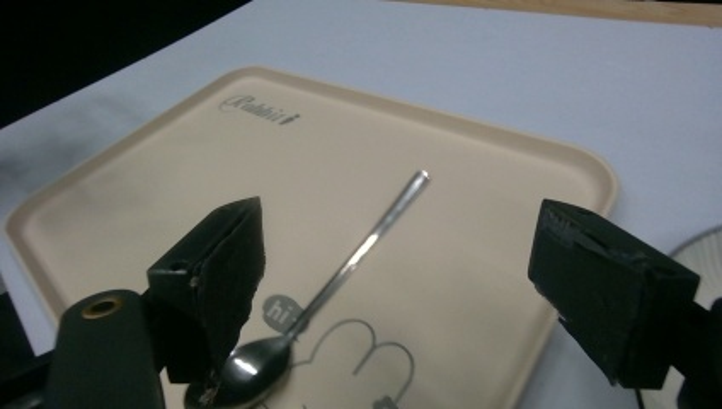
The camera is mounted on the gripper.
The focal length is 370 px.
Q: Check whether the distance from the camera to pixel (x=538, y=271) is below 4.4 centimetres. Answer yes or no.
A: no
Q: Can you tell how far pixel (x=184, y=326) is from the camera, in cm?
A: 6.7 centimetres
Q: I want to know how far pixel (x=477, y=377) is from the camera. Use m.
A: 0.159 metres
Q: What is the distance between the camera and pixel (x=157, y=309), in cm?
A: 6.6 centimetres
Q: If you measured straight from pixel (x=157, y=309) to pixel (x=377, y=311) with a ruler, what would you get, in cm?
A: 13.7 centimetres
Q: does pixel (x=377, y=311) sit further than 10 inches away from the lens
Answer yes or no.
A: no
